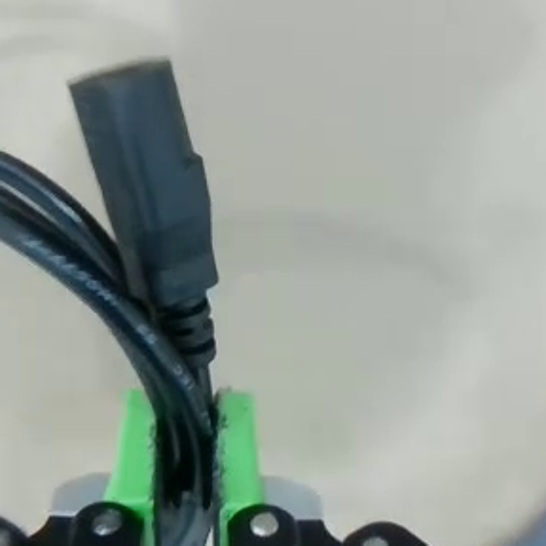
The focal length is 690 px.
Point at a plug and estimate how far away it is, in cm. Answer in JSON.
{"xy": [143, 190], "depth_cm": 11.5}
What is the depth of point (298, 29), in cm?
23.1
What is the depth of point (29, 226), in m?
0.12
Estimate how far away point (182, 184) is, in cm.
11.9
